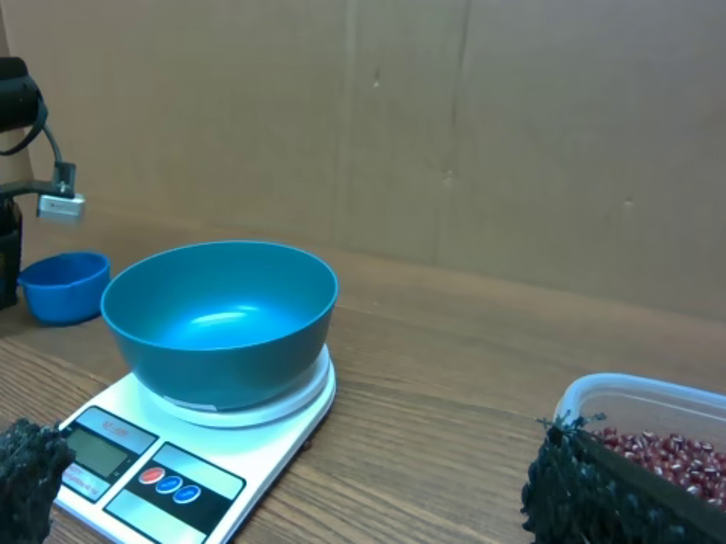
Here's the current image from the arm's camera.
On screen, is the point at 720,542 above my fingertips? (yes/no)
No.
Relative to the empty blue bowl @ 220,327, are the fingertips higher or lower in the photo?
In the photo, the fingertips appear lower than the empty blue bowl @ 220,327.
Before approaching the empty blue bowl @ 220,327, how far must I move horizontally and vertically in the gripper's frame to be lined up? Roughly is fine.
It's 7cm to the left and 15cm down in the gripper's frame.
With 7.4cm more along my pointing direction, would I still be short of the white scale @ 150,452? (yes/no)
yes
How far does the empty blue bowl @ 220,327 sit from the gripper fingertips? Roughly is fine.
Looks like 33cm.
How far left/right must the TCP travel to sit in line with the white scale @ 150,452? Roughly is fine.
10cm to the left or so.
